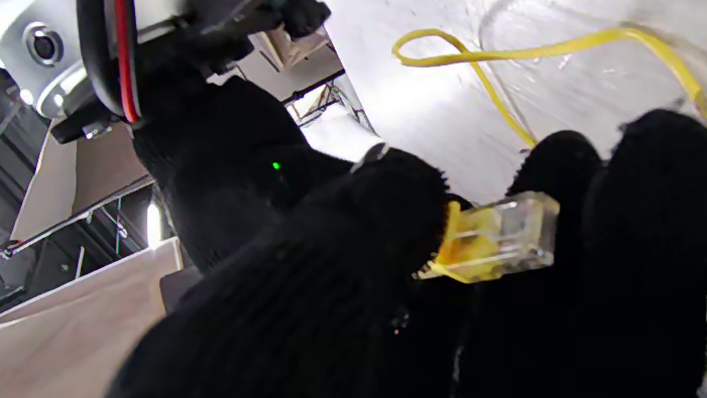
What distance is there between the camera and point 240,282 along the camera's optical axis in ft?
0.234

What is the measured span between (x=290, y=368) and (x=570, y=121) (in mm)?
276

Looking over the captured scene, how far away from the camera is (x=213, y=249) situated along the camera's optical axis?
0.602 feet

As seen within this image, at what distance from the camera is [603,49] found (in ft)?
0.789

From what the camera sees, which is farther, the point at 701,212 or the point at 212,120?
the point at 212,120

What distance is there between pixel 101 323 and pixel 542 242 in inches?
43.00

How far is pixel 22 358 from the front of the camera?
3.632ft

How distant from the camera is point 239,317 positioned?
0.221ft

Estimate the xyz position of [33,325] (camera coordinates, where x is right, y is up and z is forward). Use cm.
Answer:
(-62.0, -25.3, 119.4)

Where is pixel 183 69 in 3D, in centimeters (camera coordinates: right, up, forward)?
(-5.7, 4.5, 20.5)

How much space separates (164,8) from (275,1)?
0.112 feet

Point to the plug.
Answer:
[499, 237]

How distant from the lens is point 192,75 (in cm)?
21.1

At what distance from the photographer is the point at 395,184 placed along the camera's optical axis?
90 millimetres

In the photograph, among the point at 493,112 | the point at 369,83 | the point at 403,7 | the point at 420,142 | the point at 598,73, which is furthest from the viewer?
the point at 369,83

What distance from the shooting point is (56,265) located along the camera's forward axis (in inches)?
142.34

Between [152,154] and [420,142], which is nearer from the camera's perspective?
[152,154]

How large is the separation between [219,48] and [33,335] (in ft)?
3.752
